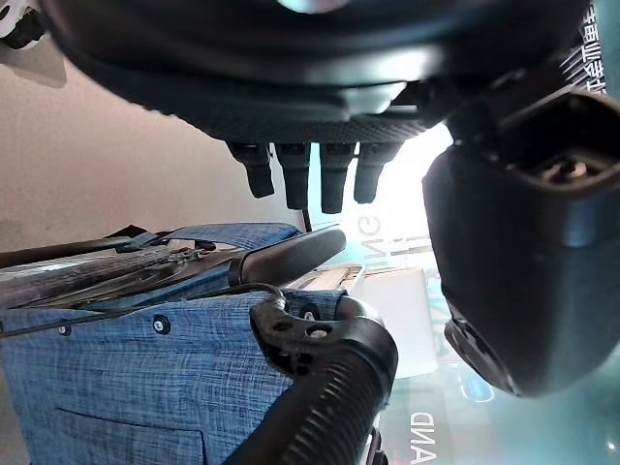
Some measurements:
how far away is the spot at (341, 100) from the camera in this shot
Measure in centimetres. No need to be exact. Roughly 6 cm
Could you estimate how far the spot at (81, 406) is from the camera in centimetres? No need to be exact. Roughly 23 cm
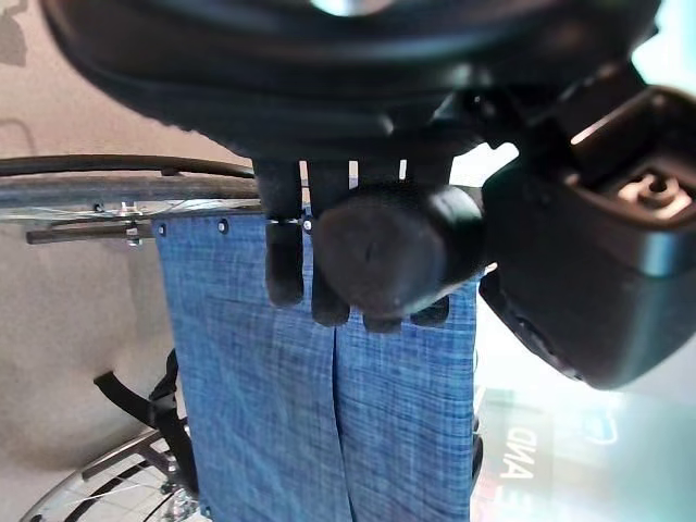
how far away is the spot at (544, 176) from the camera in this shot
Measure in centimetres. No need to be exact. Roughly 5 cm
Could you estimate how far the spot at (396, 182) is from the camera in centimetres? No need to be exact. Roughly 9 cm
